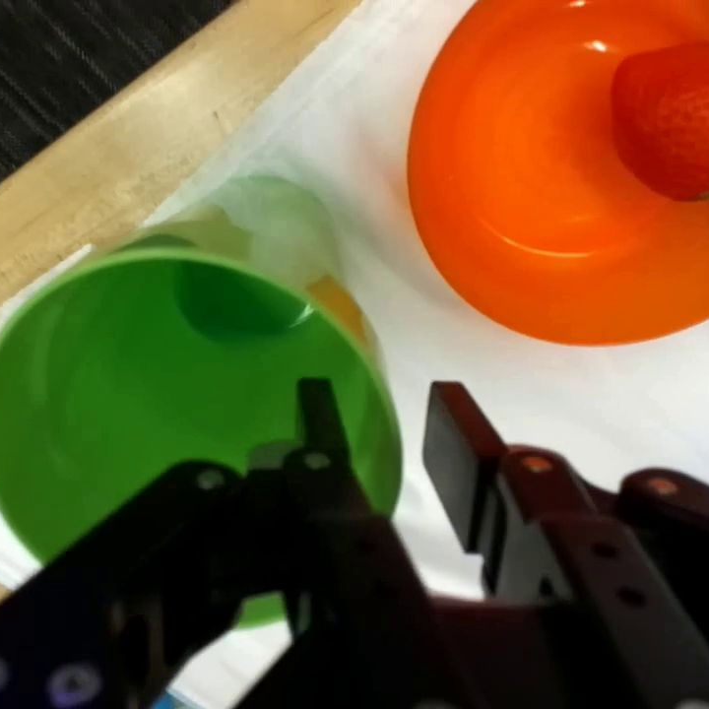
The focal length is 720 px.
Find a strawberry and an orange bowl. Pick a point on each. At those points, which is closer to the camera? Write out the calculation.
Strawberry: pixel (694, 124), depth ≈ 20.4 cm
Orange bowl: pixel (510, 227), depth ≈ 25.0 cm
Depths: 20.4 < 25.0
Answer: strawberry
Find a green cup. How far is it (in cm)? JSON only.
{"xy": [96, 394], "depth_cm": 20.3}
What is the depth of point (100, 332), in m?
0.208
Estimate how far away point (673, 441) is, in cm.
28.5
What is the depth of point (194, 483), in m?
0.116
